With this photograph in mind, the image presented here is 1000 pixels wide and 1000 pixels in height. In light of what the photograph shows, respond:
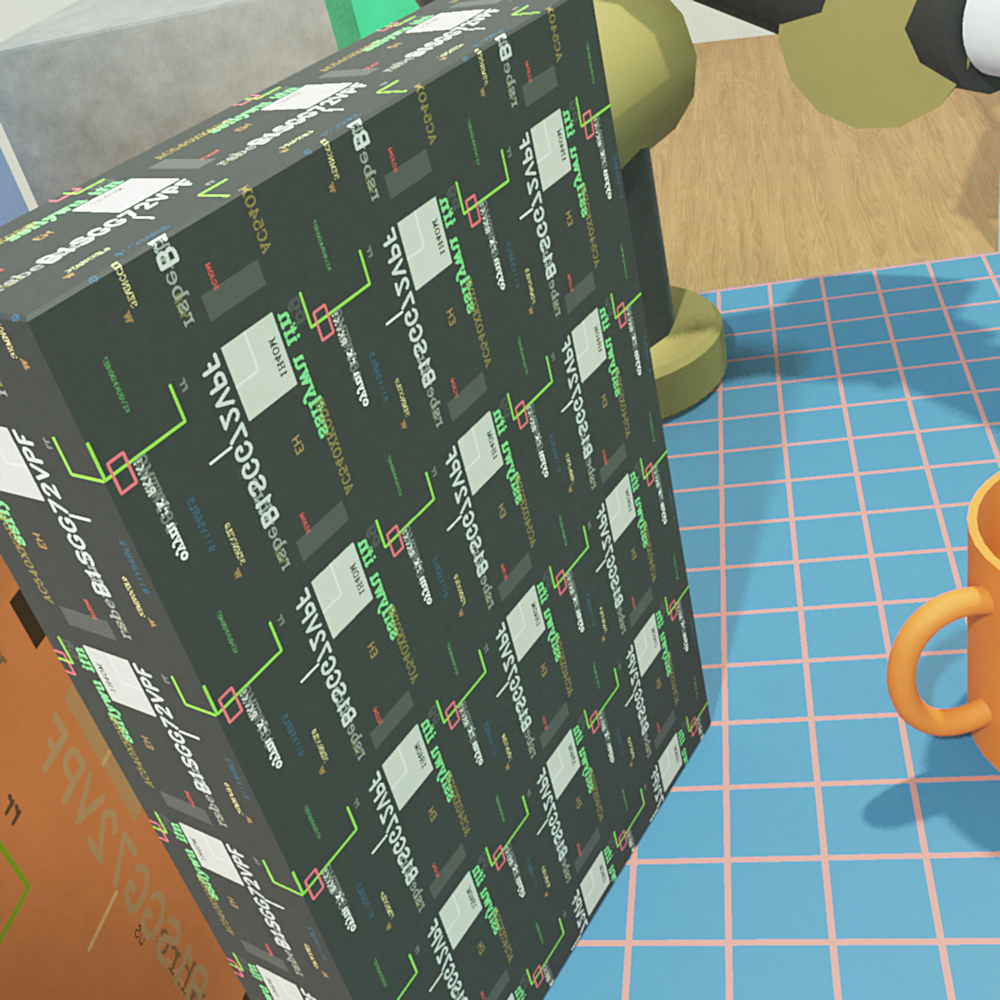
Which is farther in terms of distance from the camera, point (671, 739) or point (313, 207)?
point (671, 739)

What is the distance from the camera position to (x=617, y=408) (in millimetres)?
385

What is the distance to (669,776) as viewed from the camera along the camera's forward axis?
465 millimetres

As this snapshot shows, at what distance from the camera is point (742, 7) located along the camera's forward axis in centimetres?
63.9

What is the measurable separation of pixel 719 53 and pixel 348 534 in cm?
360.1

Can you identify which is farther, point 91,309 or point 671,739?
point 671,739

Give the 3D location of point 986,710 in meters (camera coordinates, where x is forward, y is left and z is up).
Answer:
(0.433, -0.178, -0.077)

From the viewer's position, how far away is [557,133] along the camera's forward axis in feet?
1.09

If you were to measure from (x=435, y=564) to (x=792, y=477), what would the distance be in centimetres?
35.7

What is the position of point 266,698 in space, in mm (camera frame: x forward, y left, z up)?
(269, 53, -45)

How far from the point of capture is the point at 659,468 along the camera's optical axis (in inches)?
16.40

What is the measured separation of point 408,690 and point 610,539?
108mm

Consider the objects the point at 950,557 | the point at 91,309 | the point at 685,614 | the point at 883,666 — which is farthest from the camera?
the point at 950,557

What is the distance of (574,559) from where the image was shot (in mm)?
376

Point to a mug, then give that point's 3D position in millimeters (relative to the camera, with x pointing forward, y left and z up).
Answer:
[978, 638], at (425, -172, -50)

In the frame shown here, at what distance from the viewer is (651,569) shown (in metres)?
0.42

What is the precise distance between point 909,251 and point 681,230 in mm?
500

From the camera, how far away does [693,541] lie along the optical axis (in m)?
0.60
